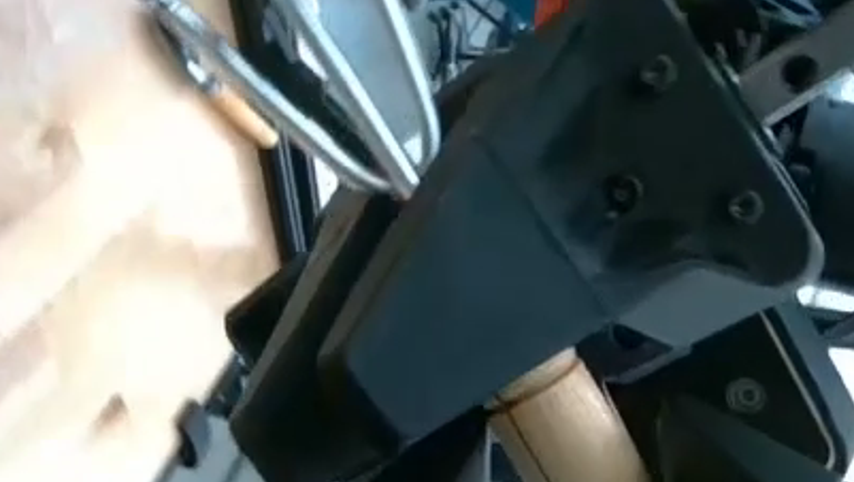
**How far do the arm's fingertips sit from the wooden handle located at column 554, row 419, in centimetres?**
1.3 cm

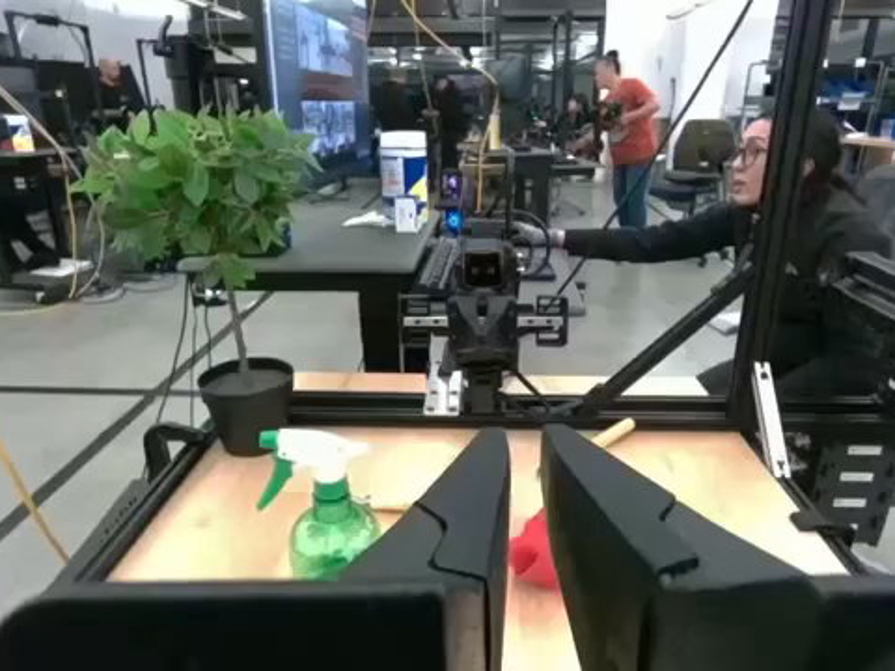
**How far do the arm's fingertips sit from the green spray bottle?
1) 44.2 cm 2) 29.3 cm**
1

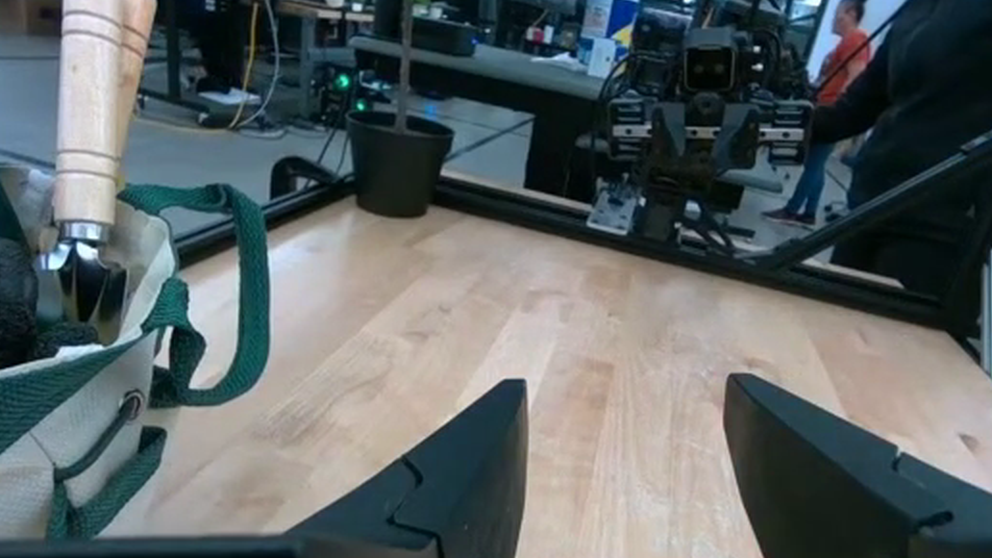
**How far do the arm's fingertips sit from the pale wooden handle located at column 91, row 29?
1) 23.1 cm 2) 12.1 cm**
1

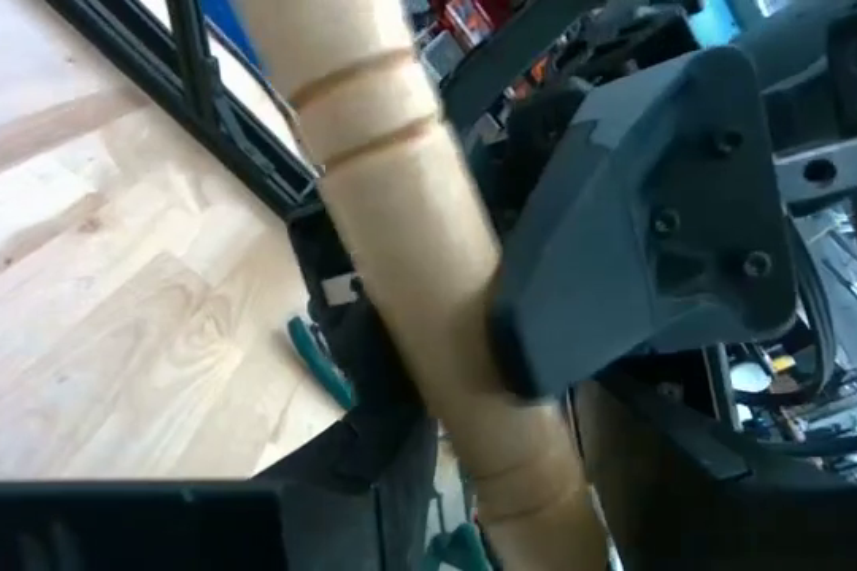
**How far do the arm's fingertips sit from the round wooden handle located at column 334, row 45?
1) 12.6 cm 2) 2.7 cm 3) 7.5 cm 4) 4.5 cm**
3

